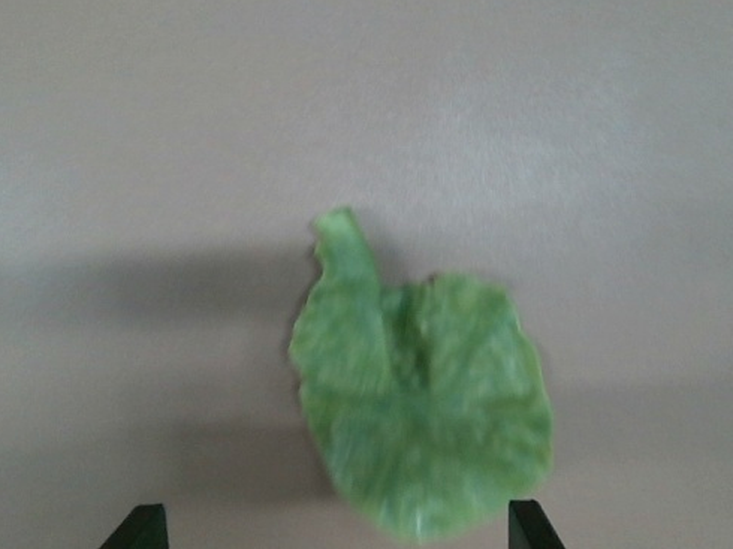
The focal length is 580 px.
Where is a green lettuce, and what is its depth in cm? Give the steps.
Location: (425, 403)
Opposite edges: (345, 209), (479, 522)
Span in pixels = sqrt((479 - 345)**2 + (522 - 209)**2) = 340 px
Real span ~ 14.3 cm
Depth = focal length * real span / span in pixels = 580 * 14.3 / 340 = 24.4 cm
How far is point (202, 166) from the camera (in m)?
0.24
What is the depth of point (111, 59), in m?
0.23
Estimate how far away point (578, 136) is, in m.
0.24
